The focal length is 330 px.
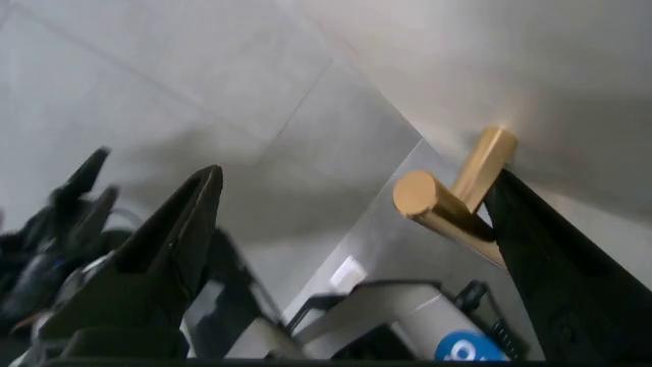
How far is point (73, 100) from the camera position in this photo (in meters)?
0.448

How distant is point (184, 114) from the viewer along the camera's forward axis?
523 mm

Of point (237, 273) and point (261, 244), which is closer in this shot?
point (237, 273)

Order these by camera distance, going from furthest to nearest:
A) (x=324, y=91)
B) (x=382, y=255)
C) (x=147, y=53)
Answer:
1. (x=382, y=255)
2. (x=324, y=91)
3. (x=147, y=53)

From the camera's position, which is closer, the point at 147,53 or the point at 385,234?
the point at 147,53

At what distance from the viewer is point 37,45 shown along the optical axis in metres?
0.397

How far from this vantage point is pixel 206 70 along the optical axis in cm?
50.0

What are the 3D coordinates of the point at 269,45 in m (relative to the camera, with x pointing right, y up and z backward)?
(-0.087, 0.217, -0.524)

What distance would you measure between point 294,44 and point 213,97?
0.157m

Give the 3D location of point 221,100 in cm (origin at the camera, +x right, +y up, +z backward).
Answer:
(-16.7, 13.4, -53.8)

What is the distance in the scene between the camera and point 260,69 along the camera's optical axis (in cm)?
54.0

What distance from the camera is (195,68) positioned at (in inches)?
19.33

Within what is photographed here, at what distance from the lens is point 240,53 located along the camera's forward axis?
0.510 m

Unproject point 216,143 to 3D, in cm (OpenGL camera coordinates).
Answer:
(-18.9, 7.0, -58.2)

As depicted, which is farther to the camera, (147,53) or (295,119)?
(295,119)

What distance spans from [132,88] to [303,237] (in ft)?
1.694

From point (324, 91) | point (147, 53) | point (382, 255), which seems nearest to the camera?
point (147, 53)

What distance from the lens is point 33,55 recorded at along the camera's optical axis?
0.402 m

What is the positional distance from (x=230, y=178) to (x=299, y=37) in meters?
0.288

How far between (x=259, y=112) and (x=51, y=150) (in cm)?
30.8

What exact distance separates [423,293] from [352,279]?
367mm

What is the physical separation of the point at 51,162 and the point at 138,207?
146 mm

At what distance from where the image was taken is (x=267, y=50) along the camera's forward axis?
527 mm
